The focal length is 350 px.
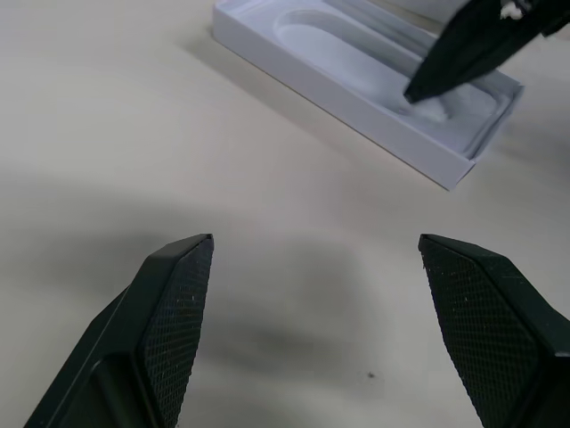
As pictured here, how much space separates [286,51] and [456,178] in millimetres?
111

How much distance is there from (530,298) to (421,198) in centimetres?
11.0

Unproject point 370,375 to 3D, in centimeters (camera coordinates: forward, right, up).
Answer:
(11.1, 2.7, -5.1)

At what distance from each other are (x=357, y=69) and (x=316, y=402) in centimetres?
18.8

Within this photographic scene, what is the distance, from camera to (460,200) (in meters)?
0.174

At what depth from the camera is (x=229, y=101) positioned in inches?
7.15

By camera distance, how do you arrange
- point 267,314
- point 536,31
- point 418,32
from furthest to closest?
point 418,32
point 536,31
point 267,314

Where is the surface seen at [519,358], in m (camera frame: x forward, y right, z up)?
(0.061, 0.041, -0.025)

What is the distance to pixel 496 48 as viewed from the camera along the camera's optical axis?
0.163 meters

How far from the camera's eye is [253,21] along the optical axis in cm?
21.2

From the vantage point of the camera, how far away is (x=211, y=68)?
192 millimetres

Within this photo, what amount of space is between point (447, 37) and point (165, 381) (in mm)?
188

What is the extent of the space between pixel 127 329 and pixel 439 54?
0.182m

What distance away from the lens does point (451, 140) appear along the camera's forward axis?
0.193 metres

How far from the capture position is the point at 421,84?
17.9cm

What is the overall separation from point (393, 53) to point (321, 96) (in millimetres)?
71

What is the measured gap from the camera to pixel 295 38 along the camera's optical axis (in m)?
0.221

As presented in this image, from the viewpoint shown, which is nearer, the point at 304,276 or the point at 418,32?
the point at 304,276

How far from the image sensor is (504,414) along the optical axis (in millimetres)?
65

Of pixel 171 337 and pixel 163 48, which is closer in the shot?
pixel 171 337

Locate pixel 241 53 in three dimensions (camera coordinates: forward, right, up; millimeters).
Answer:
(202, -25, 94)

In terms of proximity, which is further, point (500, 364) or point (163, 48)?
point (163, 48)

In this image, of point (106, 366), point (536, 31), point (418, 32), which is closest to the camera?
point (106, 366)
